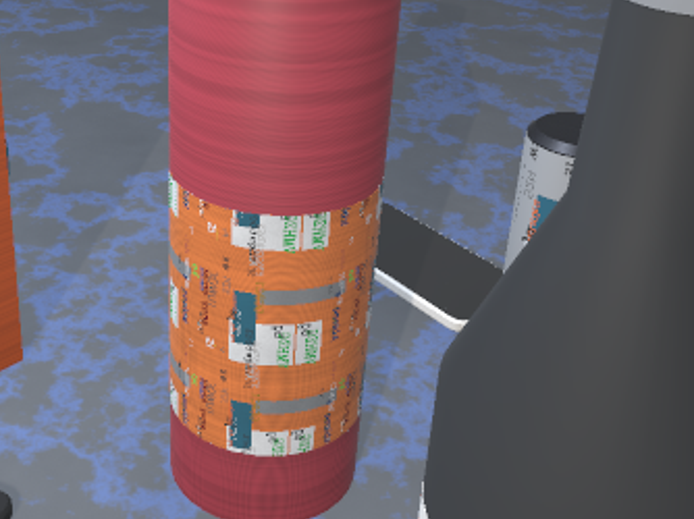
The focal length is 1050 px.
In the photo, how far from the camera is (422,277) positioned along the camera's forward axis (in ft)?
2.13

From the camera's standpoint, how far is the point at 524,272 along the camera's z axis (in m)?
0.24

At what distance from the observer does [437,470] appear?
259 mm

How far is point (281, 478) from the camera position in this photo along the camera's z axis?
0.46 m

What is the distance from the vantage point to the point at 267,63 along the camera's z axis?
1.183 ft
